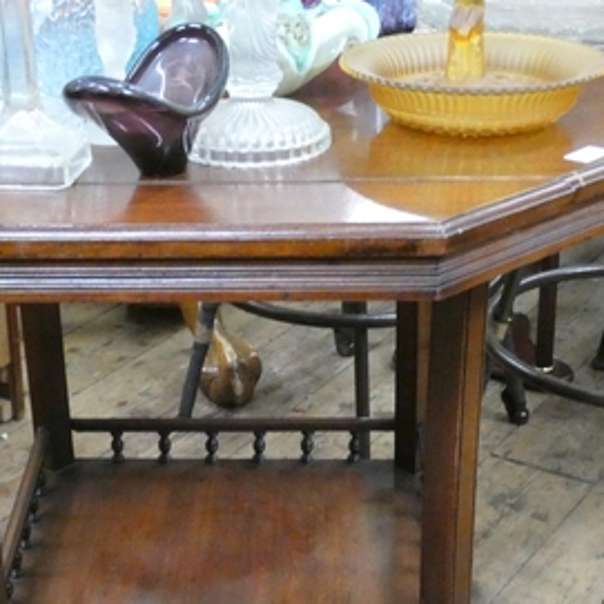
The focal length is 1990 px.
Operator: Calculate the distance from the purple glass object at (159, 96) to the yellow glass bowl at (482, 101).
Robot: around 0.26 metres
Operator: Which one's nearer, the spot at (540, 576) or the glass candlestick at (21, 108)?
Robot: the glass candlestick at (21, 108)
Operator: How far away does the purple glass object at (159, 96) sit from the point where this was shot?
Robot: around 1.54 metres
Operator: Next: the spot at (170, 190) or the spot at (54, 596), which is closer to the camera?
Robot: the spot at (170, 190)
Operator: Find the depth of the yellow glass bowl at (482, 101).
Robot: around 1.57 metres
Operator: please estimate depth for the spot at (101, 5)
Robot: around 1.66 metres
